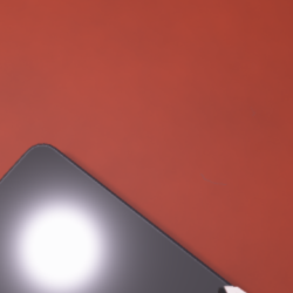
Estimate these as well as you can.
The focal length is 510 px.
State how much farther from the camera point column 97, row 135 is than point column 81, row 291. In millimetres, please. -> 35
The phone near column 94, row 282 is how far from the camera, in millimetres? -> 234
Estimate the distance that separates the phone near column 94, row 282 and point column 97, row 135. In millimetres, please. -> 74
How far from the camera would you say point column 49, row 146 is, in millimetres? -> 254
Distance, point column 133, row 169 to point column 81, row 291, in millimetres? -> 65
